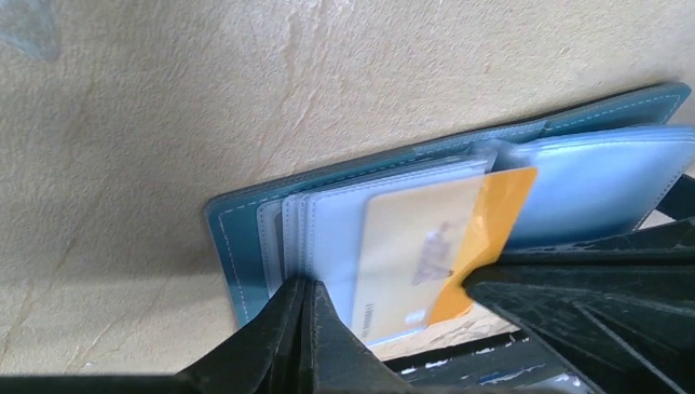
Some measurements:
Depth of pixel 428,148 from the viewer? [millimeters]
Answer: approx. 130 millimeters
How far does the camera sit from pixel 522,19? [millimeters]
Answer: approx. 111 millimeters
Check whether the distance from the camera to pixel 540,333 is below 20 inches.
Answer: yes
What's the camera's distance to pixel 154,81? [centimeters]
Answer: approx. 8.5 centimeters
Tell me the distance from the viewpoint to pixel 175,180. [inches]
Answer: approx. 4.1 inches
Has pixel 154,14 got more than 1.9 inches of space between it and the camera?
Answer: yes
